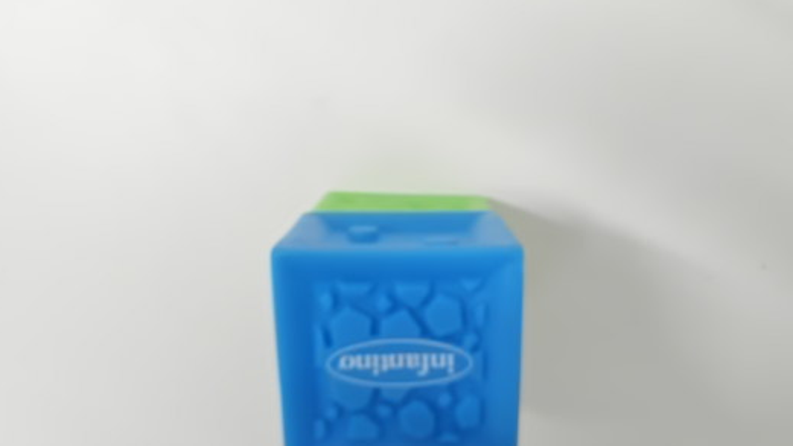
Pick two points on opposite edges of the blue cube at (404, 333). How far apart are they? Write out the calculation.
Actual span ≈ 5.3 cm
Edge pixels: (277, 333), (521, 333)
Span in the image = 521 - 277 = 244 px
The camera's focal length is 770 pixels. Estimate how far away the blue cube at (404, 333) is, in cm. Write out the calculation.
Distance = focal length × actual span / span in the image = 770 × 5.3 / 244 = 16.7 cm
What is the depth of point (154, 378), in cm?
27.8
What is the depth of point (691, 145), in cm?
25.5
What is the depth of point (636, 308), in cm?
27.1
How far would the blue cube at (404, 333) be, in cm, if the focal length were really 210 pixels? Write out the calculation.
Distance = focal length × actual span / span in the image = 210 × 5.3 / 244 = 4.6 cm
